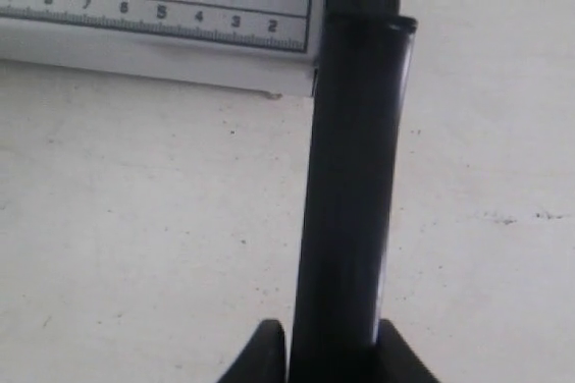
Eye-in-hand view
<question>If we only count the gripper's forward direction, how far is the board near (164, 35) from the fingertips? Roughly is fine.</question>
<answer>0.05 m</answer>
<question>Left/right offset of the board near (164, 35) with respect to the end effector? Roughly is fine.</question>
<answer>0.05 m to the left</answer>
